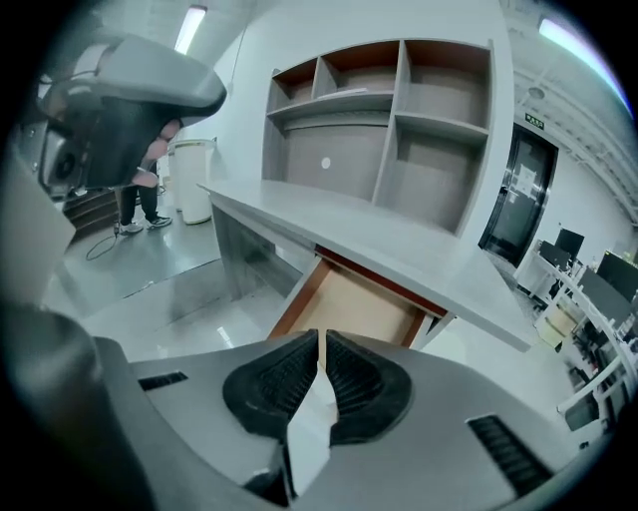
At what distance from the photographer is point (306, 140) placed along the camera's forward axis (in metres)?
0.619

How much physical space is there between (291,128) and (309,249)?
2.497 ft

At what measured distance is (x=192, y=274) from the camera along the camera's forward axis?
2.159 feet

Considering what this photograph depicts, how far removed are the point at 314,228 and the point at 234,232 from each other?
65.9 cm

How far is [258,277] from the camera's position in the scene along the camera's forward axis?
0.932 metres

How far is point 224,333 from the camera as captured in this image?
0.660 m

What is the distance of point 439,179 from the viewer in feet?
1.225

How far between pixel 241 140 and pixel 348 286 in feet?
4.551

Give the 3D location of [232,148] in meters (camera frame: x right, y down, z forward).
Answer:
(-0.802, -0.972, 1.065)

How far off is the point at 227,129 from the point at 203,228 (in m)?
0.975

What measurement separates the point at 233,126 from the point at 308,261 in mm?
1552

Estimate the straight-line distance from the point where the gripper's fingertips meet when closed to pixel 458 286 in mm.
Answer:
144

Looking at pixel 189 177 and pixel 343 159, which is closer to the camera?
pixel 343 159

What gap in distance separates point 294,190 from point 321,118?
1.271ft

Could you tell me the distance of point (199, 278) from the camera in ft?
2.283

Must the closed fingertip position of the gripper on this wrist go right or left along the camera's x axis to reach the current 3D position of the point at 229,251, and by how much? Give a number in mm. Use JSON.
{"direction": "left", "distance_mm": 468}

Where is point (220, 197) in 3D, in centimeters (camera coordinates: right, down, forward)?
(-26.7, -15.6, 33.9)

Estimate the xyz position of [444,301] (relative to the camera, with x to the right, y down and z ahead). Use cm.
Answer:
(10.3, 3.9, 10.5)

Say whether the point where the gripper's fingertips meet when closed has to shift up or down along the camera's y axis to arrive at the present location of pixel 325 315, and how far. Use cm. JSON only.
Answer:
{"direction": "down", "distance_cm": 5.3}

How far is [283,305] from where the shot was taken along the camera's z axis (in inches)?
8.90

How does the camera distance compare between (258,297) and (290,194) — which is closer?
(290,194)

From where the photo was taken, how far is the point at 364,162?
50.5cm

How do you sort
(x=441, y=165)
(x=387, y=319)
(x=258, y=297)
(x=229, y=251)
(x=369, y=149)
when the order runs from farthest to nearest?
(x=258, y=297)
(x=229, y=251)
(x=369, y=149)
(x=441, y=165)
(x=387, y=319)

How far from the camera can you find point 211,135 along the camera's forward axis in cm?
129.5

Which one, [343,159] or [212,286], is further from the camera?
[212,286]

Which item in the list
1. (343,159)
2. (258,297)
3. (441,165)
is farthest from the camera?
(258,297)

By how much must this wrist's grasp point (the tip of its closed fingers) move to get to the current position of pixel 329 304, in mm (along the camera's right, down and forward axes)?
(20, 34, 156)
